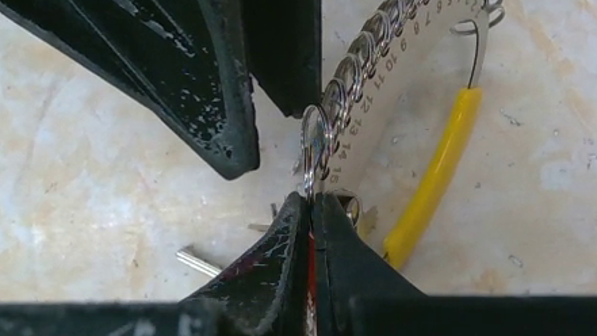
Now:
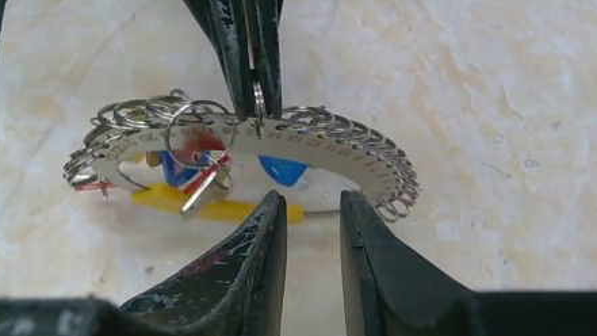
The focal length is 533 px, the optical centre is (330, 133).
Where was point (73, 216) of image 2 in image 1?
[94, 190]
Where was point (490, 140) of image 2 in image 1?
out of view
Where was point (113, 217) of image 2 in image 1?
[140, 187]
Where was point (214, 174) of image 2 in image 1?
moved
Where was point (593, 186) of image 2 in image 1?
out of view
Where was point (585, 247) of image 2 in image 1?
out of view
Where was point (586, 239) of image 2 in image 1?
out of view
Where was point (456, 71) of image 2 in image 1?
out of view
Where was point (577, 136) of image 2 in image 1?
out of view
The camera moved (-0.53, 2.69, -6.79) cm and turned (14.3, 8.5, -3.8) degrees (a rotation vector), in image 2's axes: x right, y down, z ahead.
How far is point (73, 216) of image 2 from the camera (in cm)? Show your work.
Same point in image 1: (94, 190)
Lens distortion: small
With the camera's turn undone = (94, 190) rotated by (-14.3, -8.5, 3.8) degrees = (-35, 321)
Parallax in x = -35 - 73 = -108 px
Pixels from centre = -35 - 330 = -365 px
Depth = (focal length * move right - pixels from centre * move ahead) / parallax = (533 * (-0.53) - (-365) * (-6.79)) / (-108) = (-282.49 - 2478.35) / (-108) = -2760.84 / (-108) = 25.6 cm
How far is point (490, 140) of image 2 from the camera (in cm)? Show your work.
Same point in image 1: out of view, so can't triangulate
Estimated depth: about 33.1 cm
